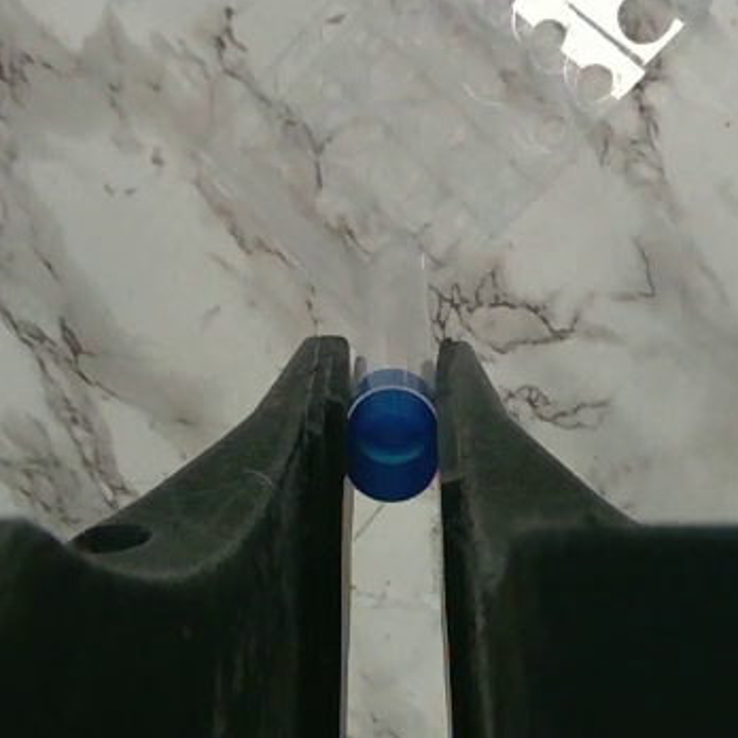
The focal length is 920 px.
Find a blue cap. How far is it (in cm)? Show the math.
Position in the image: (389, 410)
Endpoints: (393, 370), (393, 501)
Size in the image = 501 - 370 = 131 px
True size ≈ 1.8 cm
Depth = focal length · true size / size in the image = 920 · 1.8 / 131 = 12.6 cm
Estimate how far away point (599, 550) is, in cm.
3.3
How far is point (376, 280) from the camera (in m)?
0.286
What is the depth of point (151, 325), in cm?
30.6
